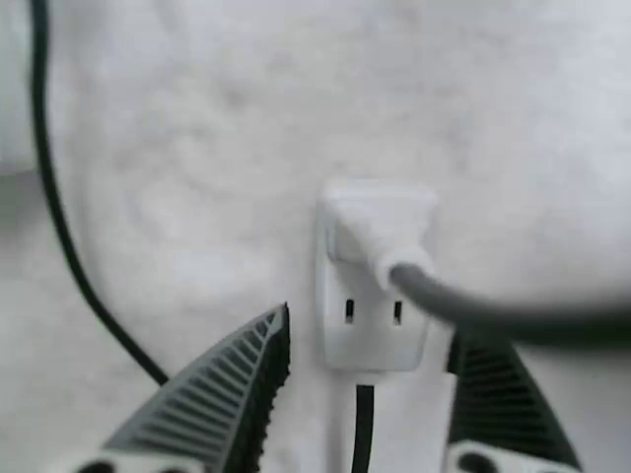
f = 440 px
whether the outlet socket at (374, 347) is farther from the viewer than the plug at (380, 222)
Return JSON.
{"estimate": true}
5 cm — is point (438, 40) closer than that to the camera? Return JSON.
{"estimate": false}
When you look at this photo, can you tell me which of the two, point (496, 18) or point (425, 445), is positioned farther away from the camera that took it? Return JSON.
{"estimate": "point (425, 445)"}
